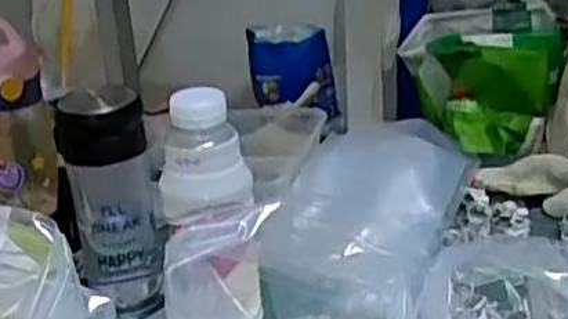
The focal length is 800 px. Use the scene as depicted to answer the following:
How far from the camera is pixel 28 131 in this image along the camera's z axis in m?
0.803

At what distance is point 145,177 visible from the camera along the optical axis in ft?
2.106

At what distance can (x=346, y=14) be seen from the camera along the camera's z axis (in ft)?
2.768

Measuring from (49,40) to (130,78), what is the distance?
5.612 ft

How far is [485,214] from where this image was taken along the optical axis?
0.772m

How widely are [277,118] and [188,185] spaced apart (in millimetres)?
360

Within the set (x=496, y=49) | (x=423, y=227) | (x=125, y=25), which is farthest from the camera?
(x=496, y=49)

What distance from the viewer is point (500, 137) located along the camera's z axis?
5.950ft

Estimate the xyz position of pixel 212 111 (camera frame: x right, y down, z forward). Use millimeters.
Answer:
(-51, -34, 559)

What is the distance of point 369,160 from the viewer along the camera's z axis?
29.87 inches

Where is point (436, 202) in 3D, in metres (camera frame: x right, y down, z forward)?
(0.143, 0.040, 0.757)

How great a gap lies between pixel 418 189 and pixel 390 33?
18.0cm

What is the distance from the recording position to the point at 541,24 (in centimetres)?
176.0

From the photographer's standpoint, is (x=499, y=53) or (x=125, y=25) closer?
(x=125, y=25)

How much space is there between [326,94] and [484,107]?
70.2 cm

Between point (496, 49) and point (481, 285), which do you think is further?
point (496, 49)

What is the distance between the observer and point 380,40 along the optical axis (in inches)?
31.59

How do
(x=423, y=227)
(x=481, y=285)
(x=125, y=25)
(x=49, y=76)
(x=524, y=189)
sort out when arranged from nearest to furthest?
(x=481, y=285)
(x=423, y=227)
(x=524, y=189)
(x=125, y=25)
(x=49, y=76)

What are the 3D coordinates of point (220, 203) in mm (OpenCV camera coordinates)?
(-45, 32, 570)

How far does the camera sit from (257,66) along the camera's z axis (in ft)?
7.780

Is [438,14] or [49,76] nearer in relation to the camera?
[438,14]

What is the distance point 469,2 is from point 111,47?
3.448 ft

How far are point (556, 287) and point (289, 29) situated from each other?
1.992 m
